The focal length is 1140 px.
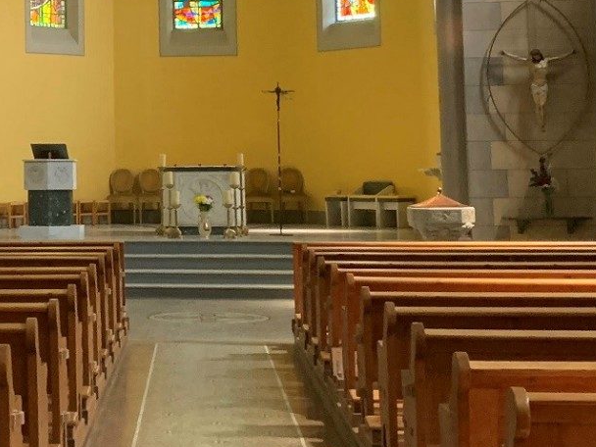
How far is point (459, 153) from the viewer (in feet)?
46.7

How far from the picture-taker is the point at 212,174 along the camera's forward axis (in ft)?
51.0

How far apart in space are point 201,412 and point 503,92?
28.2 ft

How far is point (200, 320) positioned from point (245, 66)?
10071 mm

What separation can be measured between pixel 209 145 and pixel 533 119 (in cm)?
729

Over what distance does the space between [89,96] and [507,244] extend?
452 inches

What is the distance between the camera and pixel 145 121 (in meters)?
20.1

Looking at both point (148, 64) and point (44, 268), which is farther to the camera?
point (148, 64)

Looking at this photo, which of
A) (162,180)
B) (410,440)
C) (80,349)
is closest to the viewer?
(410,440)

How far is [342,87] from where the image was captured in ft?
63.5

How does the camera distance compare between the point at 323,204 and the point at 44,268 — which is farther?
the point at 323,204

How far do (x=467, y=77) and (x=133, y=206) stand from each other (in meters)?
7.25

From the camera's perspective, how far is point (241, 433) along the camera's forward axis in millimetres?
6152

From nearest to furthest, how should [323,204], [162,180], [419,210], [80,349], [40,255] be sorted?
[80,349] < [40,255] < [419,210] < [162,180] < [323,204]

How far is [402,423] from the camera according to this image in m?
5.14

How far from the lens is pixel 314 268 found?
26.9ft

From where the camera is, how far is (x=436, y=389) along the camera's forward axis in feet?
13.4

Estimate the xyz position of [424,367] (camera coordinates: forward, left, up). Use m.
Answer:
(4.03, -0.40, -0.47)

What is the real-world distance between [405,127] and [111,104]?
5181 mm

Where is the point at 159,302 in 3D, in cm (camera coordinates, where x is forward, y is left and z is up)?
(1244, 150, -86)

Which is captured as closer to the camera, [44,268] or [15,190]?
[44,268]

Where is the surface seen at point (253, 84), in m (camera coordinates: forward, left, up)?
(20.27, 0.79, 2.44)

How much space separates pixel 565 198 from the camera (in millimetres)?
14296
